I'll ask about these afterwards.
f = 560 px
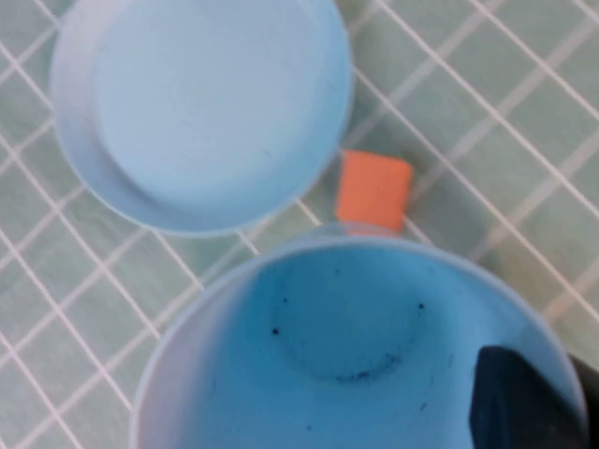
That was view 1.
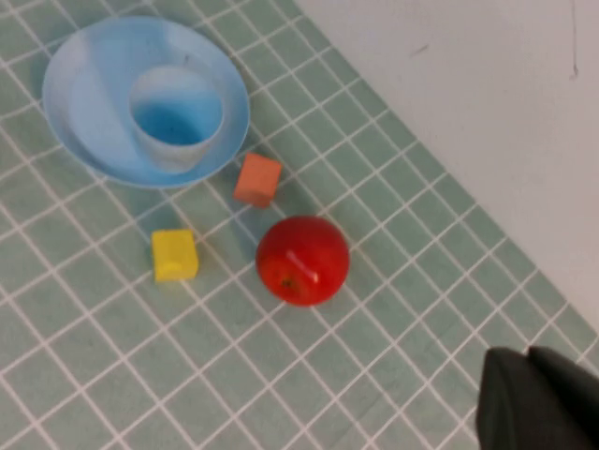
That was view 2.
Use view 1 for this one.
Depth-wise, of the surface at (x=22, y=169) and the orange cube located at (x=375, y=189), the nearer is the orange cube located at (x=375, y=189).
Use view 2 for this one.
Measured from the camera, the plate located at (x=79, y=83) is 54.7 cm away.
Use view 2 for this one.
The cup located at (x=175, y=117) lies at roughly 56.3 cm from the camera.
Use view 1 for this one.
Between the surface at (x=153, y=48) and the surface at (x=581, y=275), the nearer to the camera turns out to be the surface at (x=581, y=275).
